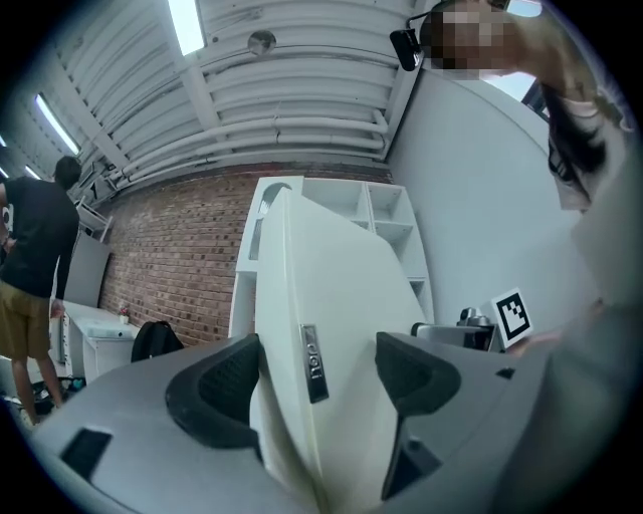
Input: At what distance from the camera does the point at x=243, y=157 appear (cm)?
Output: 139.8 cm.
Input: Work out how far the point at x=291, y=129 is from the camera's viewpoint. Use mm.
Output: 1173 mm.
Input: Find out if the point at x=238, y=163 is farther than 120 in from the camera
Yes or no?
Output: No.
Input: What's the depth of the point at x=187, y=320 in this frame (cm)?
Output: 90.0 cm.
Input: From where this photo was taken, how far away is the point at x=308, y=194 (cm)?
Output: 105.9 cm.
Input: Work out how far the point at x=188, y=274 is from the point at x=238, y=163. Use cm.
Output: 134.0 cm.
